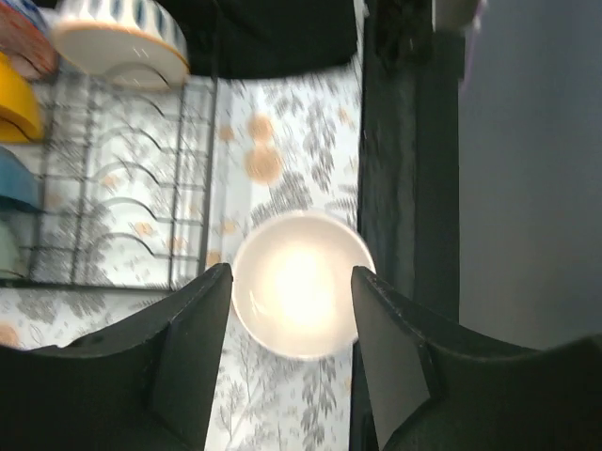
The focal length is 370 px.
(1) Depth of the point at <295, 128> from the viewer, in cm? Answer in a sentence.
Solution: The point at <295, 128> appears at a camera distance of 42 cm.
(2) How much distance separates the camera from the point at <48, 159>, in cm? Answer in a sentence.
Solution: From the lens, the point at <48, 159> is about 37 cm away.
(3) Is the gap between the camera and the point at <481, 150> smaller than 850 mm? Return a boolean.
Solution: true
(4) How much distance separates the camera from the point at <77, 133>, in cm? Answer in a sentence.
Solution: The distance from the camera to the point at <77, 133> is 38 cm.
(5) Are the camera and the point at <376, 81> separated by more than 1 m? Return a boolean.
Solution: false
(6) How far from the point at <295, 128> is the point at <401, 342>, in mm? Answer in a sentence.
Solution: As the crow flies, the point at <401, 342> to the point at <295, 128> is 362 mm.
